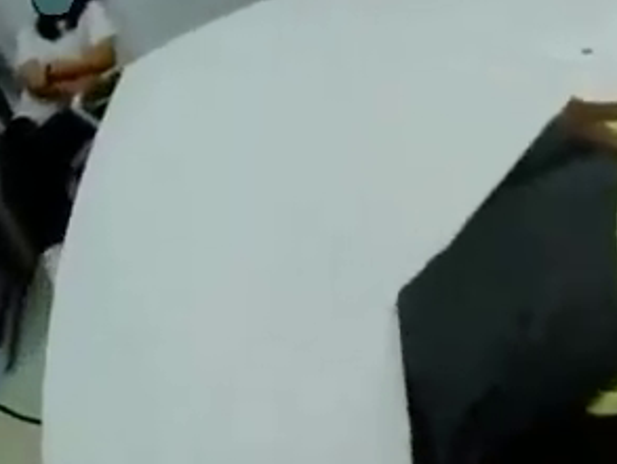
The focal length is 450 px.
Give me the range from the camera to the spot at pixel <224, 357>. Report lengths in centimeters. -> The range from the camera to the spot at pixel <224, 357> is 21.5 cm.
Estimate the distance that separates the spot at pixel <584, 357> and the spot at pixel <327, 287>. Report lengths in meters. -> The Euclidean distance from the spot at pixel <584, 357> to the spot at pixel <327, 287> measures 0.130 m.
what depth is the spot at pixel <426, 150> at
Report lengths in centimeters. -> Relative to the camera, the spot at pixel <426, 150> sits at a depth of 27.3 cm.
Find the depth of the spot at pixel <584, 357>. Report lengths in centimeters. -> Relative to the camera, the spot at pixel <584, 357> sits at a depth of 11.8 cm.
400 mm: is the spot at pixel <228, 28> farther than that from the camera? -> yes
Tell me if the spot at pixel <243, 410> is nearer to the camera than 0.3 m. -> yes
